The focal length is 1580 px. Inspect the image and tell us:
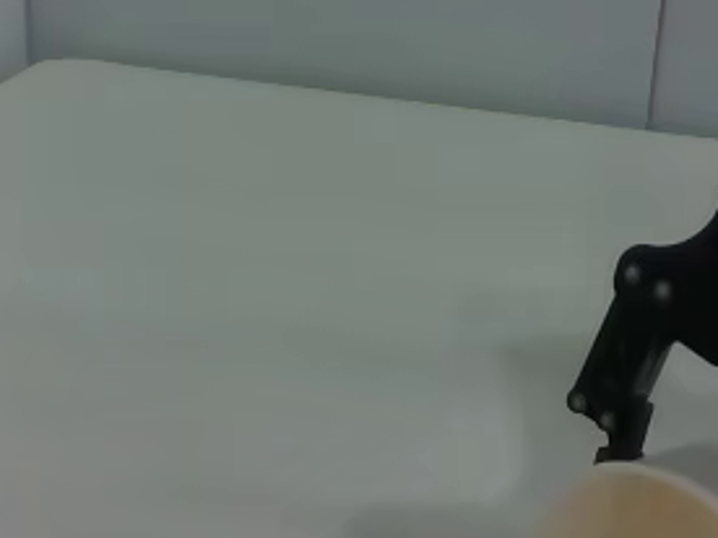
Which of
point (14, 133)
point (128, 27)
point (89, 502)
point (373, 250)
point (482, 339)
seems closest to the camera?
point (89, 502)

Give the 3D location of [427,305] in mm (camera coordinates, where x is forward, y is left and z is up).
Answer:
(669, -29, -15)

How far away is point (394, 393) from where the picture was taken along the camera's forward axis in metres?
0.596

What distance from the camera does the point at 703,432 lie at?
1.927 feet

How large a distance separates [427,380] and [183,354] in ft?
0.310

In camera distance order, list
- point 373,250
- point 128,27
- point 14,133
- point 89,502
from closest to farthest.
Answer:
point 89,502 < point 373,250 < point 14,133 < point 128,27

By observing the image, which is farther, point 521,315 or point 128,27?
point 128,27

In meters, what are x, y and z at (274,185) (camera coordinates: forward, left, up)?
(0.786, 0.042, 0.042)

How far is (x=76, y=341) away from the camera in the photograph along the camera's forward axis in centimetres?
61.3

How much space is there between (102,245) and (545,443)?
234mm

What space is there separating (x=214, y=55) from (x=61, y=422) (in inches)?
16.71

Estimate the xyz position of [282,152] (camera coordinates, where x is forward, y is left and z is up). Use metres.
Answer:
(0.835, 0.040, 0.062)

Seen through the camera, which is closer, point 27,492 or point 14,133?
point 27,492

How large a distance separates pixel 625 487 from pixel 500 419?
0.160m

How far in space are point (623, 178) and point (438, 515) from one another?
358mm

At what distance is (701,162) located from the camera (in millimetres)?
864

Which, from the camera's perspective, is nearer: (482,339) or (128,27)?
(482,339)

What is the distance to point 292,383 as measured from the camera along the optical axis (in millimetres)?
596

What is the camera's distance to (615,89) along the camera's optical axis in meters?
0.893

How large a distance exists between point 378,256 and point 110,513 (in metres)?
0.244

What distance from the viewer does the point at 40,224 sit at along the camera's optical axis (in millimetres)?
717

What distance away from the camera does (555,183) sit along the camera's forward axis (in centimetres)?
81.9

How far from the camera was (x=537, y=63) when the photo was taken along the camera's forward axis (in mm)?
896
